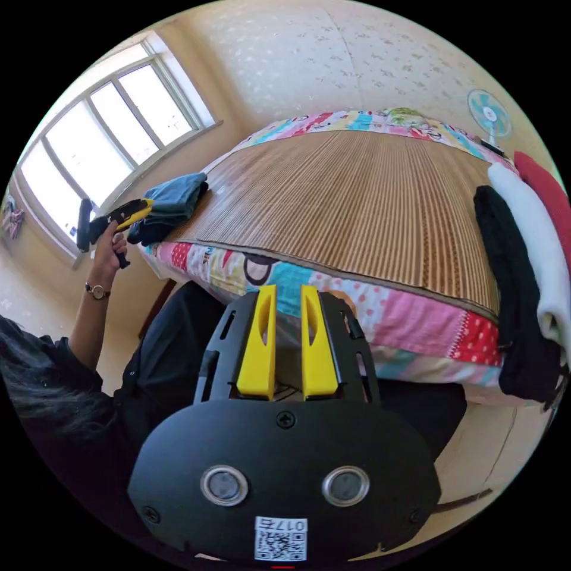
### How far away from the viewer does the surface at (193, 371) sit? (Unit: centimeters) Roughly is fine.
Roughly 33 cm.

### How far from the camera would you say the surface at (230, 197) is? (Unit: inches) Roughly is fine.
It's about 21 in away.

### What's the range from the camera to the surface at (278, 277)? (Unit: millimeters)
About 295 mm.

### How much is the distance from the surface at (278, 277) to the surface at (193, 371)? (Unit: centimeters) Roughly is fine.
I get 30 cm.

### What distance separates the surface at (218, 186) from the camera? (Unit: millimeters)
The camera is 651 mm from the surface at (218, 186).

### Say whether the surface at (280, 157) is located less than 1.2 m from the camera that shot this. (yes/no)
yes

